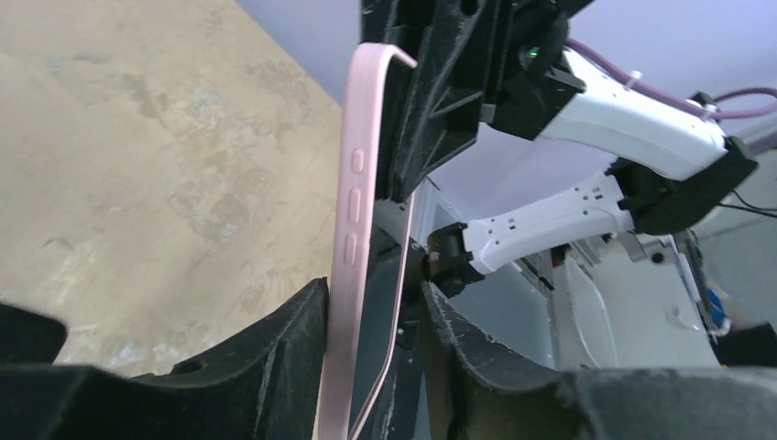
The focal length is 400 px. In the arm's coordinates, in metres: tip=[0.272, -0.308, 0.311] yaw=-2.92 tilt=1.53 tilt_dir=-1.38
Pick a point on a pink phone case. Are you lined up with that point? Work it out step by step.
Pink phone case: pixel (373, 55)
Going straight down, the gripper lands at: (125, 418)
Error right in the image ≈ -0.046 m (measured parallel to the ground, though from here the point appears right of the landing spot)
Error up in the image ≈ 0.045 m
Image right, in the arm's axes = (cos(yaw), sin(yaw)) = (cos(-2.92), sin(-2.92)) = (-0.976, -0.220)
Image up, in the arm's axes = (-sin(yaw), cos(yaw)) = (0.220, -0.976)
Move = error right × image right + error up × image up = -0.046 × (-0.976, -0.220) + 0.045 × (0.220, -0.976) = (0.055, -0.034) m
New position = tip + move = (0.272, -0.308) + (0.055, -0.034) = (0.327, -0.342) m
Distance to move = √(0.055² + (-0.034)²) = 0.065 m
Lined up (within 0.02 m)? 0.065 ≥ 0.02, so no
